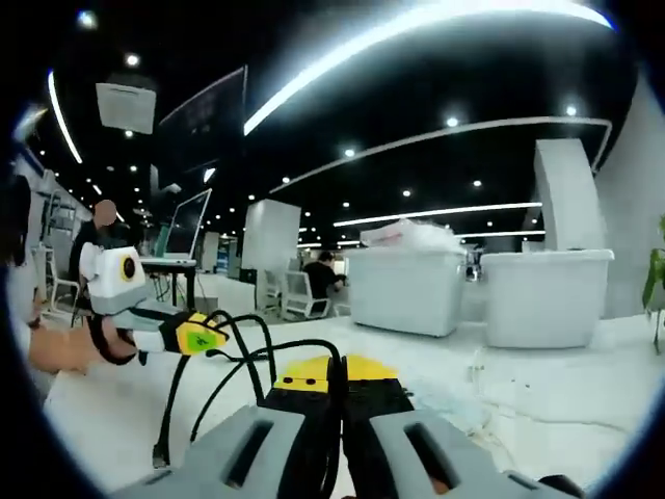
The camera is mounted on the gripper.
Input: Compute the depth of point 526,237 in camera coordinates. [feet] Answer in a sentence.
Output: Looking through the camera, point 526,237 is about 14.1 ft away.
Input: Point 418,178 vs point 240,120: is the first one nearer the camera?
Output: Nope
Input: Q: distance between point 457,376 and point 418,178 (feet)? Answer in a sentence.
Output: The direct distance between point 457,376 and point 418,178 works out to 14.0 ft.
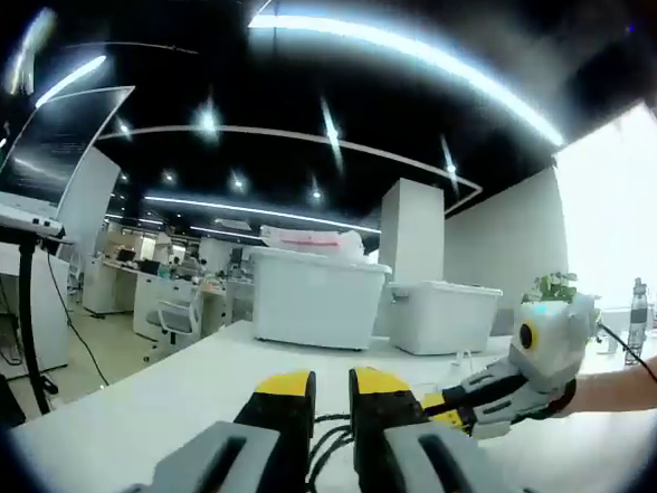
Input: Compute the depth of point 289,192 in camera coordinates. [feet] Answer in a sentence.
Output: Looking through the camera, point 289,192 is about 15.1 ft away.
Input: Point 198,334 vs point 170,199: is the first one nearer the camera?
Output: Yep
Input: Q: distance between point 535,269 and point 170,199 (feet)? Answer in a sentence.
Output: The direct distance between point 535,269 and point 170,199 works out to 22.5 ft.
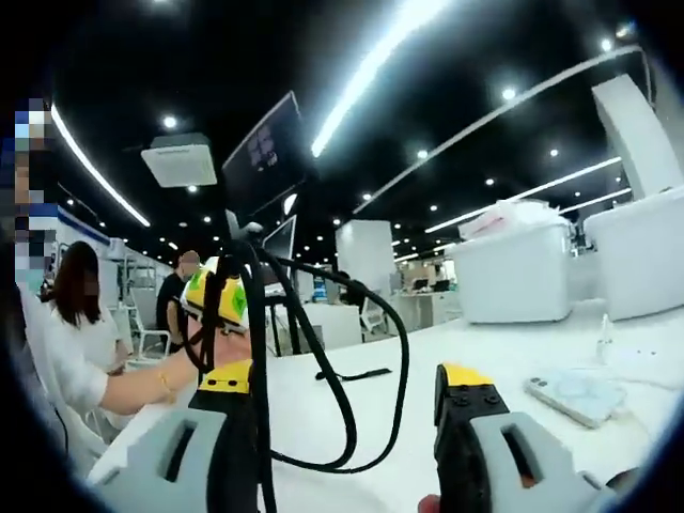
Input: Compute the depth of point 407,176 in camera coordinates. [feet] Answer in a sentence.
Output: Looking through the camera, point 407,176 is about 13.0 ft away.
Input: Point 307,401 vs point 480,94: is the first one nearer the camera?
Output: Yep
Input: Q: distance between point 307,401 and point 407,176 (feet)? Answer in a sentence.
Output: The direct distance between point 307,401 and point 407,176 works out to 13.7 ft.
